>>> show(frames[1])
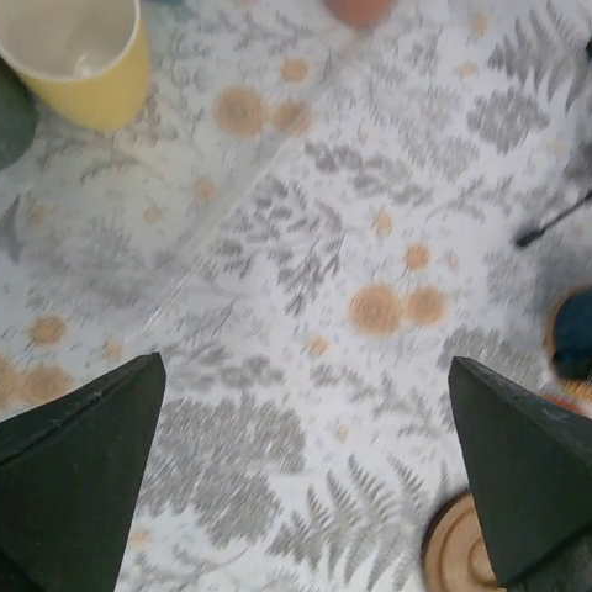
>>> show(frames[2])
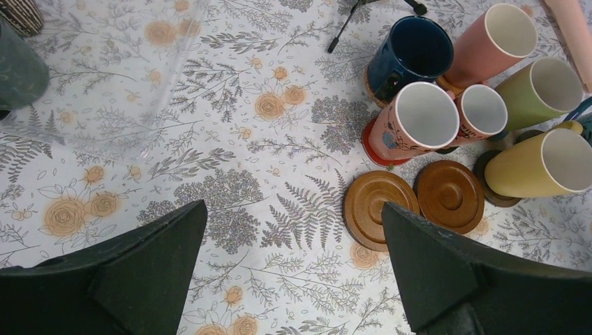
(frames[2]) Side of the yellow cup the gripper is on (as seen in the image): left
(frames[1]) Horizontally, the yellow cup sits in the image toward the left.
